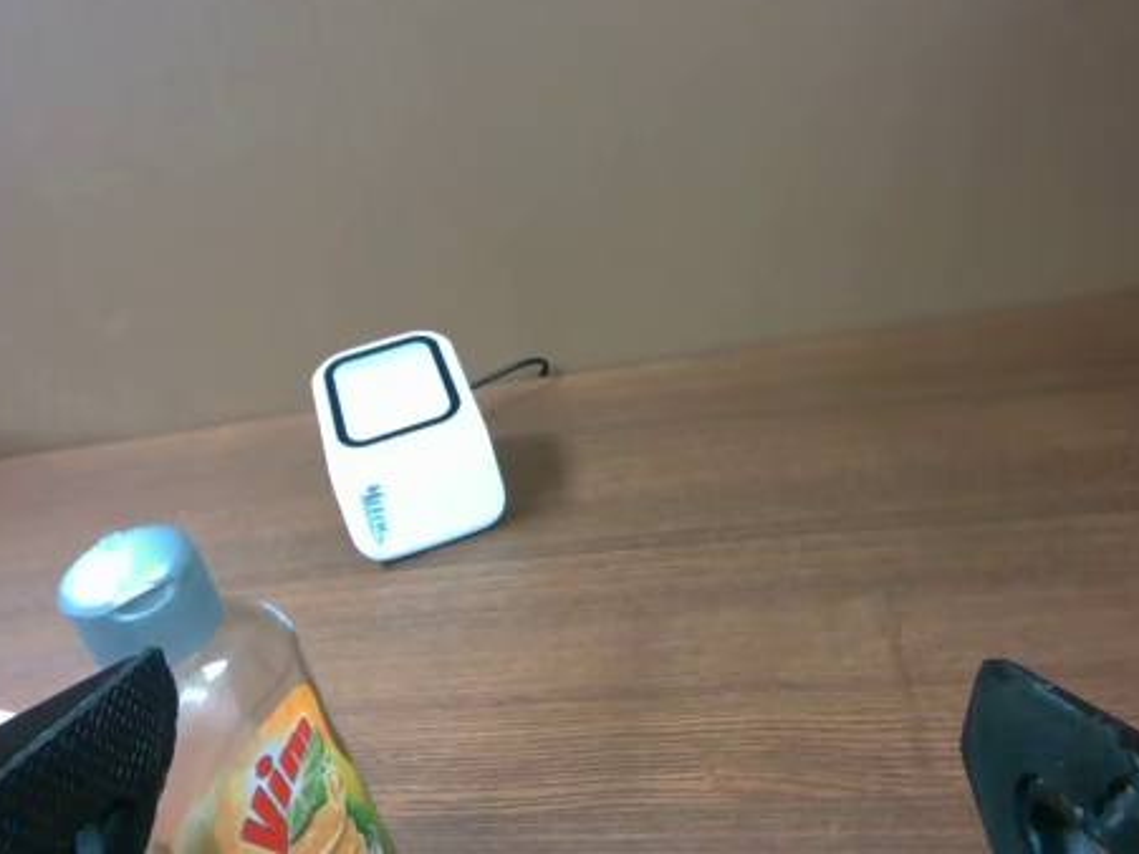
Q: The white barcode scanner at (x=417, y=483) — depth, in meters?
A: about 0.449 m
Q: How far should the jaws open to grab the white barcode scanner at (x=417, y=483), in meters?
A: about 0.087 m
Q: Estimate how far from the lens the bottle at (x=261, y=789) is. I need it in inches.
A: about 8.1 in
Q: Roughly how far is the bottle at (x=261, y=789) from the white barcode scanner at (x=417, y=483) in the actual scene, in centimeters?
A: about 24.8 cm
